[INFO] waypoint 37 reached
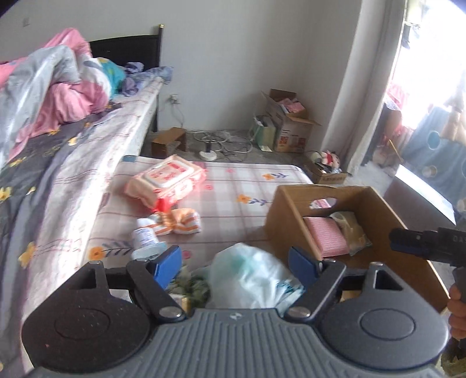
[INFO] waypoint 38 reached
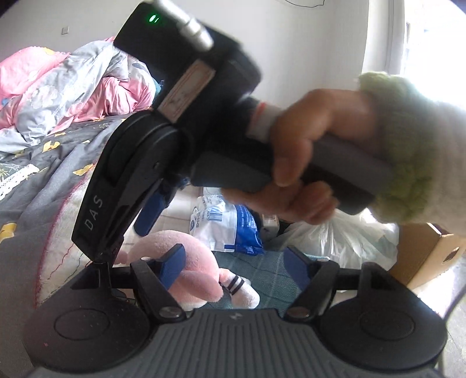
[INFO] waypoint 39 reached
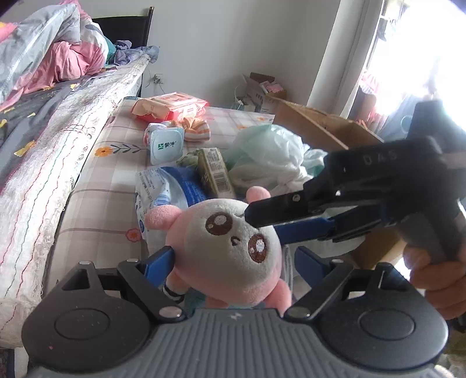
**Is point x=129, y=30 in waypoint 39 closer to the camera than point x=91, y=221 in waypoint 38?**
no

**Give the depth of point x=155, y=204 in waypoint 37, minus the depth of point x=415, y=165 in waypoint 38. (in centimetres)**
34.3 centimeters

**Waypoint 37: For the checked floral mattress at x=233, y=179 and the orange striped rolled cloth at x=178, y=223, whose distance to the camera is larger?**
the checked floral mattress

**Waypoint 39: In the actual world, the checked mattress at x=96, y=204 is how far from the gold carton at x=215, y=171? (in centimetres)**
16.8 centimeters

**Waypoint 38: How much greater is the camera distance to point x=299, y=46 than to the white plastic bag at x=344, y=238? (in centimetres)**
147.0 centimeters

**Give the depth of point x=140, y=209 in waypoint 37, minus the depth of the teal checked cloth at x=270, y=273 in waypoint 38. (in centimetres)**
23.1 centimeters

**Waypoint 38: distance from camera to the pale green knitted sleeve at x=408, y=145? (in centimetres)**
10.0 centimeters

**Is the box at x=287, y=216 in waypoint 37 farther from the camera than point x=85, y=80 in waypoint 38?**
no

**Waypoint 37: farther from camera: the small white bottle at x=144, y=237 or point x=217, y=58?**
point x=217, y=58

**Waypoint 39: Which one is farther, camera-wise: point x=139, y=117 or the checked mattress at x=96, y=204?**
point x=139, y=117

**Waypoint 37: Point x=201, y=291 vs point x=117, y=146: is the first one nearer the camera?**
yes

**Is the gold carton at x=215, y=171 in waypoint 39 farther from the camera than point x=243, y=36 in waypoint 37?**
no

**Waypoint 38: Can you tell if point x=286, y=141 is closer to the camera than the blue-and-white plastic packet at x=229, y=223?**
yes

